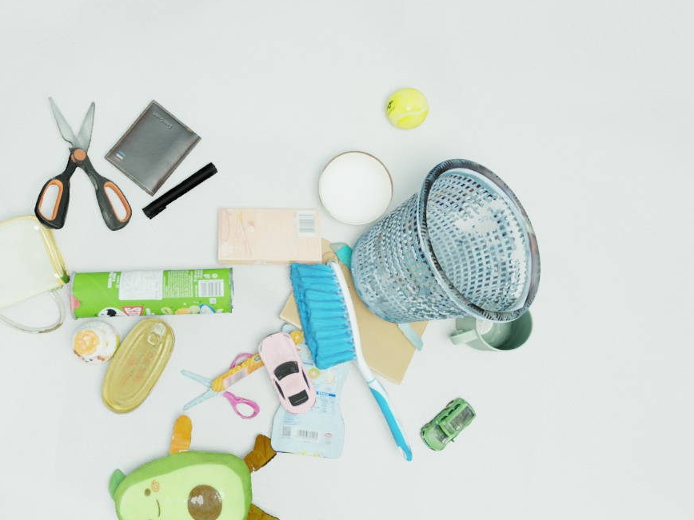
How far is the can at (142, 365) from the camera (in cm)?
107.9
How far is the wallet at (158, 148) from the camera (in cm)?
113.5
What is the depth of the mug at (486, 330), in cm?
108.8
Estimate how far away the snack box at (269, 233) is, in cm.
111.9
